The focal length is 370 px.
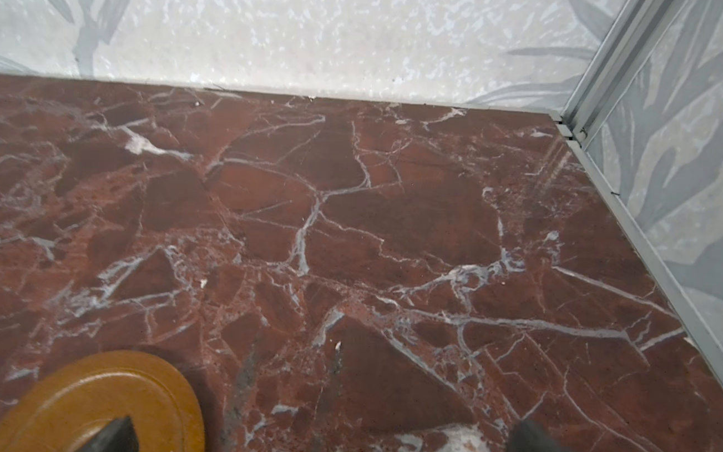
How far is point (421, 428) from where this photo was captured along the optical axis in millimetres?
220

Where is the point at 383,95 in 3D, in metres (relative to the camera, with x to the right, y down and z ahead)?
(0.024, -0.152, 0.476)

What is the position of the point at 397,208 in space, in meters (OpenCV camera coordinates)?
(0.028, -0.014, 0.328)

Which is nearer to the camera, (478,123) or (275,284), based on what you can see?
(275,284)

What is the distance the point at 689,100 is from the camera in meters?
0.388

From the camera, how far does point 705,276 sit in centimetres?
36.5

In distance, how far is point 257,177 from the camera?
0.327 m

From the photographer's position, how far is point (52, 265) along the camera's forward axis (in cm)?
24.2

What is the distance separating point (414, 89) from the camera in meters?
0.476

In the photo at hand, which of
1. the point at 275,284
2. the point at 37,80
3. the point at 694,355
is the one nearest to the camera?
the point at 275,284

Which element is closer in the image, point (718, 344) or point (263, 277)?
point (263, 277)

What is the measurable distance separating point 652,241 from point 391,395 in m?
0.339

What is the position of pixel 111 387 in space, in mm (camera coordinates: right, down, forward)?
(-139, 84, 194)

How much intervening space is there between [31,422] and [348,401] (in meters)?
0.169

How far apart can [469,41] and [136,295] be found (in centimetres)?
41.6

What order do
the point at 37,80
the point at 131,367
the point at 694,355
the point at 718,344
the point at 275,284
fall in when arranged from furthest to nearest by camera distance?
the point at 37,80, the point at 718,344, the point at 694,355, the point at 275,284, the point at 131,367

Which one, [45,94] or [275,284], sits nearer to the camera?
[275,284]

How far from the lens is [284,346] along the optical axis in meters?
0.236

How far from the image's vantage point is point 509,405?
23.8 centimetres

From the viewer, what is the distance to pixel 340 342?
24.4cm

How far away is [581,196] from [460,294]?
0.569 ft

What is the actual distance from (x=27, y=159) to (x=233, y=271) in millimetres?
224

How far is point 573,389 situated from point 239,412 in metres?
0.203
